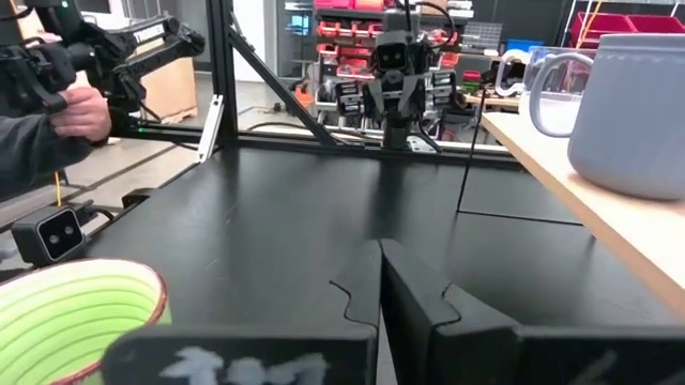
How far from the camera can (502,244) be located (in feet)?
1.419

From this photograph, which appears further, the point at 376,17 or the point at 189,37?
the point at 376,17

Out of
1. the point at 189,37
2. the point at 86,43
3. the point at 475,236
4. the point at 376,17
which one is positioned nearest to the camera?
the point at 475,236

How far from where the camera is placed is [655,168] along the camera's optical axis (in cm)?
19.5

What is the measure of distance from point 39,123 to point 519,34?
418.0cm

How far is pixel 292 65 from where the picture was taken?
4586mm

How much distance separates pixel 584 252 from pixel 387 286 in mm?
445

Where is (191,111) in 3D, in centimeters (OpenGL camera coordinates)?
(-164.4, 86.9, -369.2)

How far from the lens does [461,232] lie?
45.5cm

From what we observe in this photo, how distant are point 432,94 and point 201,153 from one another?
436mm

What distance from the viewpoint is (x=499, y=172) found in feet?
2.196

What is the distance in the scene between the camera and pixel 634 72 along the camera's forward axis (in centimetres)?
19.4

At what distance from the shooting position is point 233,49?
67.9cm

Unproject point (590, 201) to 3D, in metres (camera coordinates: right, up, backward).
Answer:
(0.144, -0.005, -0.200)

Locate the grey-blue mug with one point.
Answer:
(633, 111)

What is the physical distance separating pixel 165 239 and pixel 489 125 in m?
0.405

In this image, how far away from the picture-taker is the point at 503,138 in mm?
346

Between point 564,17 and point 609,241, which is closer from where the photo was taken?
point 609,241
